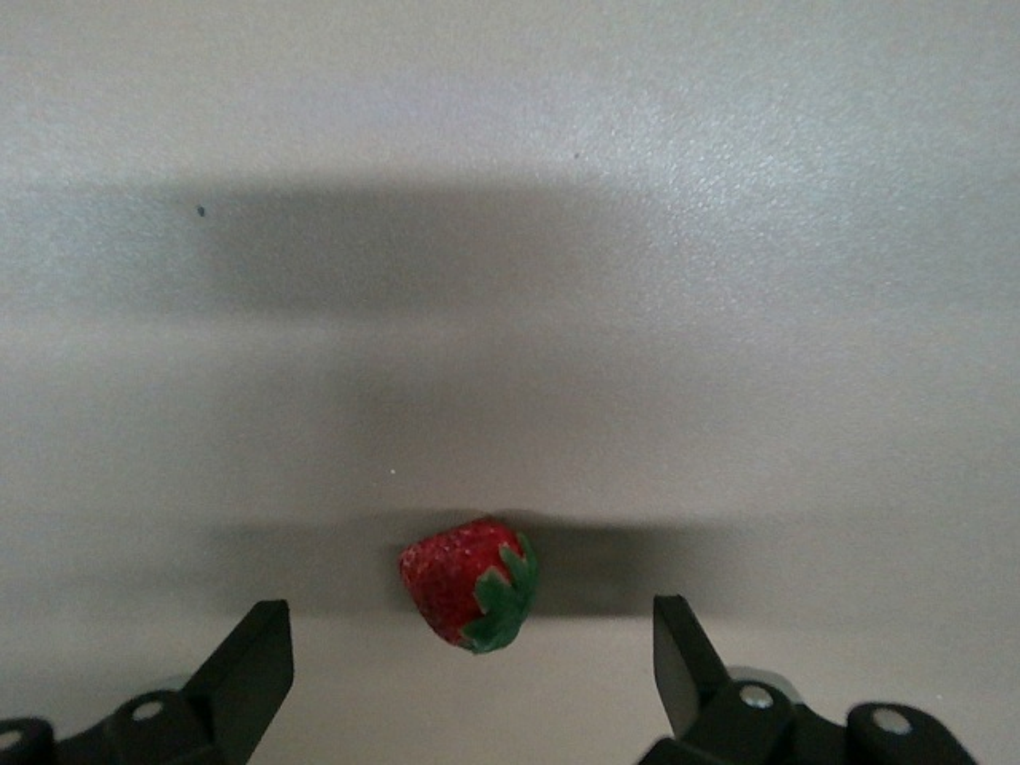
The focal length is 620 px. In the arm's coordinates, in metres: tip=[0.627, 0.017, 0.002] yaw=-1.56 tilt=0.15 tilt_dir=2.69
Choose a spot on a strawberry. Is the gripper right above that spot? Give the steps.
Strawberry: at (469, 584)
Going straight down, the gripper lands at: (473, 609)
Error right in the image ≈ 0.000 m
Error up in the image ≈ 0.014 m
Image right, in the arm's axes = (cos(yaw), sin(yaw)) = (cos(-1.56), sin(-1.56)) = (0.011, -1.000)
Image up, in the arm's axes = (-sin(yaw), cos(yaw)) = (1.000, 0.011)
Move = error right × image right + error up × image up = 0.000 × (0.011, -1.000) + 0.014 × (1.000, 0.011) = (0.014, 0.000) m
Target = tip + move = (0.627, 0.017) + (0.014, 0.000) = (0.641, 0.017) m
Distance to move = √(0.014² + 0.000²) = 0.014 m
Lined up (within 0.02 m)? 0.014 < 0.02, so yes
